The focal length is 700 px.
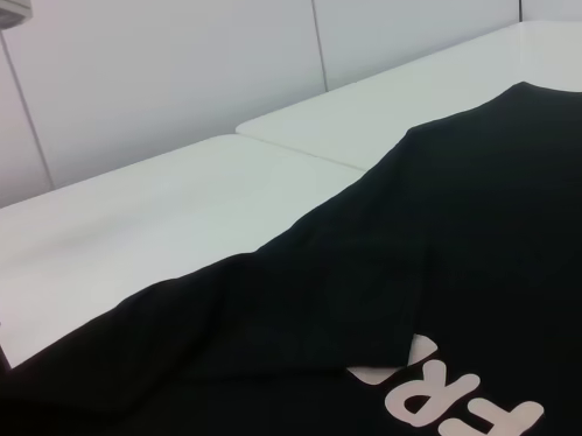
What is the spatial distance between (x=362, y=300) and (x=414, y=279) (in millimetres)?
42

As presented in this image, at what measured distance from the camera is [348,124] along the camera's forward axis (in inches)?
32.90

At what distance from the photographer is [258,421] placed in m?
0.370

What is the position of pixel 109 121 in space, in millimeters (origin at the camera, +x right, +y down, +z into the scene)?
(-221, -117, 872)

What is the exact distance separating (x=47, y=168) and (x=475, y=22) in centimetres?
68.9

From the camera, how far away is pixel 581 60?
903 mm

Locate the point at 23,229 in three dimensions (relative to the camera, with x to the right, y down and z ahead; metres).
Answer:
(-0.261, 0.010, 0.714)

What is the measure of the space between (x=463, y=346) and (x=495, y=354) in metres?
0.019

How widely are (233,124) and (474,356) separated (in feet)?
2.073

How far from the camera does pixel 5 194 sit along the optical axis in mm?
835

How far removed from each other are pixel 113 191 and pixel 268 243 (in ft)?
0.880

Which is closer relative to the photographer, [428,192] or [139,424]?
[139,424]

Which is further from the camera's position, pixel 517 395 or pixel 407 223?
pixel 407 223

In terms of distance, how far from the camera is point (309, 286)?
18.96 inches

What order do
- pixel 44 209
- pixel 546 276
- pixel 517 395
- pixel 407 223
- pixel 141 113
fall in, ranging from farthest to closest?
pixel 141 113 > pixel 44 209 > pixel 407 223 > pixel 546 276 > pixel 517 395

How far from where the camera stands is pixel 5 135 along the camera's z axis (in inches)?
32.25

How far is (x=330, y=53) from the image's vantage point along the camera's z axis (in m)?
1.002

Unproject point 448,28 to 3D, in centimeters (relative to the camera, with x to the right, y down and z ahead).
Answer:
(24.7, -29.8, 109.5)

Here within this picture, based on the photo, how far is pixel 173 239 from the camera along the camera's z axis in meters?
0.622

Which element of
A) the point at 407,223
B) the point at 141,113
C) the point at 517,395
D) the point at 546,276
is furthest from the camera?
the point at 141,113

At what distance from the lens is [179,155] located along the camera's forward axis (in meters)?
0.844

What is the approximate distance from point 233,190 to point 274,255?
190 mm
